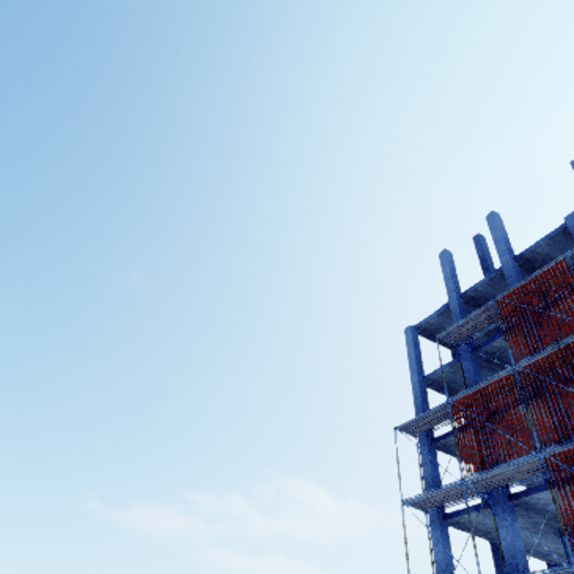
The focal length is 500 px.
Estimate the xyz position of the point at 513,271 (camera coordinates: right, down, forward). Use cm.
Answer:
(1209, -110, 3004)

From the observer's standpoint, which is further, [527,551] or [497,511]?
[527,551]

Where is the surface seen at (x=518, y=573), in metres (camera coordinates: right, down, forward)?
(9.19, 11.63, 23.50)

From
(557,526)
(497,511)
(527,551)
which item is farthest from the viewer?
(527,551)

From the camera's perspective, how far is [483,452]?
27.2m

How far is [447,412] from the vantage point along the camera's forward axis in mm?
28595

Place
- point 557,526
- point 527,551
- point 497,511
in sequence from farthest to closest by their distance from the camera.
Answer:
point 527,551 > point 557,526 > point 497,511

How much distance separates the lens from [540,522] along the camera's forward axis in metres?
26.9

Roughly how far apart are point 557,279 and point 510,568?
12.6 metres

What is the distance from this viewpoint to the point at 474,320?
95.2 ft

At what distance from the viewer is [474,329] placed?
29.6 metres

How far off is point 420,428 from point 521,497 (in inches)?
239

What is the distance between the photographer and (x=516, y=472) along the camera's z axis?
78.4ft

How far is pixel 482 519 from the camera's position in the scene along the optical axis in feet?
89.8

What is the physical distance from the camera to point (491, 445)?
27.0 meters

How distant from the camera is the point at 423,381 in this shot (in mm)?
33228

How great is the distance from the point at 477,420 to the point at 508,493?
3619mm

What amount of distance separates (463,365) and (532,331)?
20.3 feet

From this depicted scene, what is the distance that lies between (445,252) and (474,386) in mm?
11809

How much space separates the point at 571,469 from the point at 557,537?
24.3 ft

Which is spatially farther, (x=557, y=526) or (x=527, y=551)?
(x=527, y=551)

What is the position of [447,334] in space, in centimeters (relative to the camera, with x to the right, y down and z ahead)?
(857, 241, 3006)
